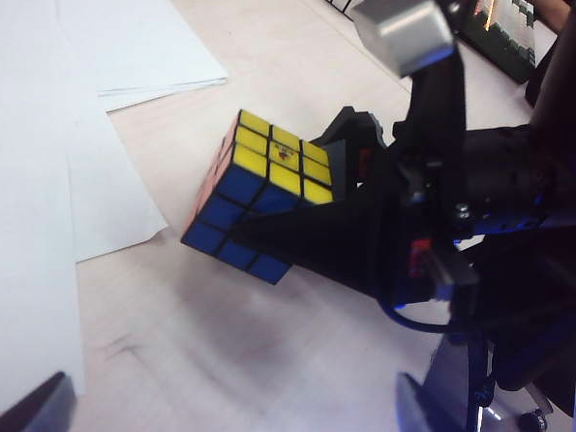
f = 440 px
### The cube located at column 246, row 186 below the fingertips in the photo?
no

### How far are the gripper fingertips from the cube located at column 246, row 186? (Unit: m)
0.118

